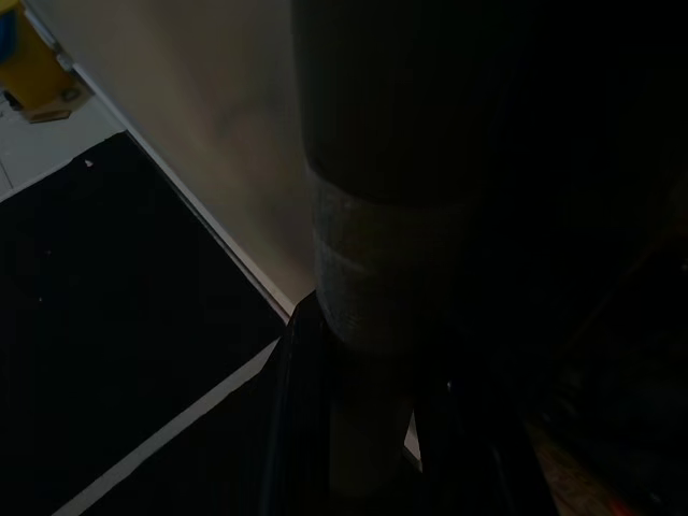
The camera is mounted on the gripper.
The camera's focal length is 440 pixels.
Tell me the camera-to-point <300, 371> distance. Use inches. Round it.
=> 3 in.
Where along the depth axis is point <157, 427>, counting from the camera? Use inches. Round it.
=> 27 in.
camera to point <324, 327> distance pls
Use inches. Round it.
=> 3 in.
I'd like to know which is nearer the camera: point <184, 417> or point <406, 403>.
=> Point <406, 403>.
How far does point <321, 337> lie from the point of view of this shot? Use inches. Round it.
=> 3 in.
